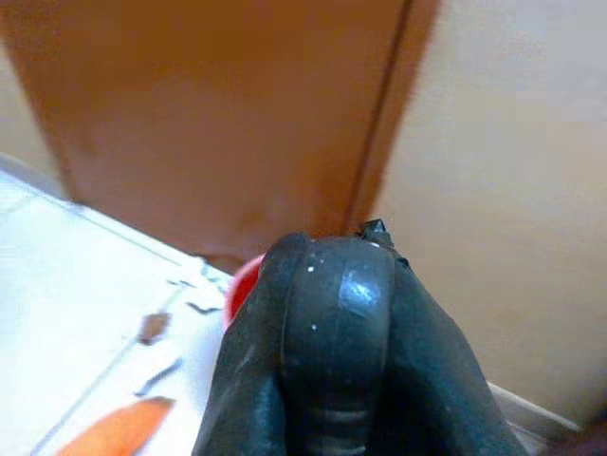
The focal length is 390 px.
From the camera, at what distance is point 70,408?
74.8 cm

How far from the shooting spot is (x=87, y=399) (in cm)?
75.8

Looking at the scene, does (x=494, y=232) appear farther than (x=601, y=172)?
Yes

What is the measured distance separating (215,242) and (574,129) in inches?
28.07

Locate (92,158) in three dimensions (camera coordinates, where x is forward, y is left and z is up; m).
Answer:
(0.914, 0.501, 0.151)

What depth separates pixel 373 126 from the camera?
0.54 meters

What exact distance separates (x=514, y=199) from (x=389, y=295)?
1.760ft

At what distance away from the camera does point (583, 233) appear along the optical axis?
507mm

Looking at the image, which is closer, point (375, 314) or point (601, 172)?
point (375, 314)

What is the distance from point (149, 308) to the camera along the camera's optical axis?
0.89 m

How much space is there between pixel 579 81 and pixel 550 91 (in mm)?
26

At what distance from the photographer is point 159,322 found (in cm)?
85.8

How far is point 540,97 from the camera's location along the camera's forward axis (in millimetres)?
434

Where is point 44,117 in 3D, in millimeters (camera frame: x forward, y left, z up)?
(901, 607, 244)

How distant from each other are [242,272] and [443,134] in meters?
0.39

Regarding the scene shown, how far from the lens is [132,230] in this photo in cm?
102.9

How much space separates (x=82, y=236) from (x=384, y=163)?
0.83 m

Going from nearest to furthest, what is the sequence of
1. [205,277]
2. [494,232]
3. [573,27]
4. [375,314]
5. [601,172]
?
[375,314] → [573,27] → [601,172] → [494,232] → [205,277]

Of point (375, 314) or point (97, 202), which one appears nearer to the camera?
point (375, 314)

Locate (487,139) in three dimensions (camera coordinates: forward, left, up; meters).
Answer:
(0.488, -0.236, 0.105)

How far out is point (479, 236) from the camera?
578 millimetres

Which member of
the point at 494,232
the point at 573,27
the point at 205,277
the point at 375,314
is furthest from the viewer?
the point at 205,277

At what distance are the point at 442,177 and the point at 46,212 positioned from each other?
1028mm
